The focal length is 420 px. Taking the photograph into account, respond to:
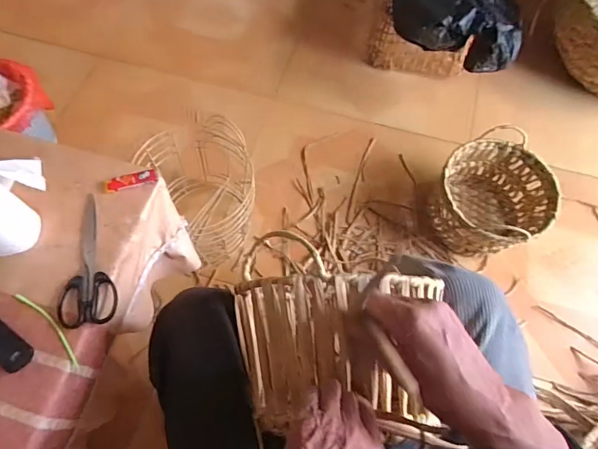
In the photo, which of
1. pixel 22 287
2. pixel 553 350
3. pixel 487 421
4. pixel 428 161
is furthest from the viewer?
pixel 428 161

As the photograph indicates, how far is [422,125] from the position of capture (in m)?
1.36

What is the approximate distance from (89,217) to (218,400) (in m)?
0.33

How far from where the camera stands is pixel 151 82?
122.4cm

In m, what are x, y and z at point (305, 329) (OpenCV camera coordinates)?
(0.006, 0.111, 0.442)

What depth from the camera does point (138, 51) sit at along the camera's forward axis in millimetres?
1290

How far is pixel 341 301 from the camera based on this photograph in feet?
1.42

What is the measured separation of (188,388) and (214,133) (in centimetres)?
57.6

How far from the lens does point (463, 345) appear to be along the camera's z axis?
36.2cm

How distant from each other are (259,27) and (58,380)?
119.0 centimetres

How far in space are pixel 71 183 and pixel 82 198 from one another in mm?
29

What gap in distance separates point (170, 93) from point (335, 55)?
1.705 ft

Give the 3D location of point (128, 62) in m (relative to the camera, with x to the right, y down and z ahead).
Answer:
(-0.518, -0.490, 1.240)

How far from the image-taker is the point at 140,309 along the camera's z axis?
2.198 ft

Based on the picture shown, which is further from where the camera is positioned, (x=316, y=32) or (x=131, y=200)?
(x=316, y=32)

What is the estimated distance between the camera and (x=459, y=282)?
1.883 feet

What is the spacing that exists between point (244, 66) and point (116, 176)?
773mm

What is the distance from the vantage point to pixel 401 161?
1186 millimetres

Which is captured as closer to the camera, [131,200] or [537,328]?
[131,200]

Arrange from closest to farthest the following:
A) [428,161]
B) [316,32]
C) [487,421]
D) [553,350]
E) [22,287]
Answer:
[487,421]
[22,287]
[553,350]
[428,161]
[316,32]

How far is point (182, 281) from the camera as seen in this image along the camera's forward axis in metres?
1.02

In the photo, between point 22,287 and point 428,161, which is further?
point 428,161

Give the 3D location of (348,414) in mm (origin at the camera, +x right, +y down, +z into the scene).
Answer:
(44, 169, 375)
